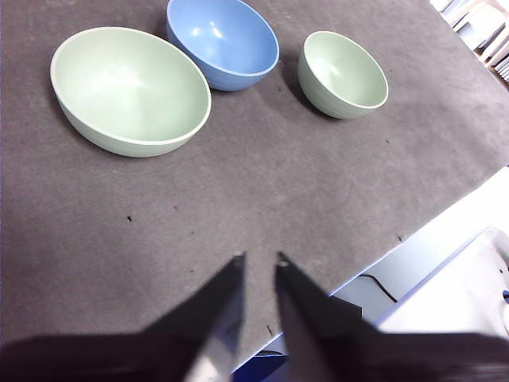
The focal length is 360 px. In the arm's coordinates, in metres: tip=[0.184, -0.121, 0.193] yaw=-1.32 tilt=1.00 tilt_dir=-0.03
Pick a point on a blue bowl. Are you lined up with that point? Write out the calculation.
Blue bowl: at (225, 36)
Where the gripper would land if lowered straight down: (164, 351)
Error right in the picture: about 0.023 m
Error up in the picture: about 0.386 m
Picture right, in the arm's axes = (cos(yaw), sin(yaw)) = (cos(-1.32), sin(-1.32)) = (0.248, -0.969)
Picture up, in the arm's axes = (-sin(yaw), cos(yaw)) = (0.969, 0.248)
Move = error right * picture right + error up * picture up = 0.023 * (0.248, -0.969) + 0.386 * (0.969, 0.248) = (0.380, 0.073) m
Target = tip + move = (0.184, -0.121) + (0.380, 0.073) = (0.564, -0.048) m
Length of the move = sqrt(0.380^2 + 0.073^2) = 0.387 m
Lined up (within 0.02 m)? 0.387 >= 0.02, so no
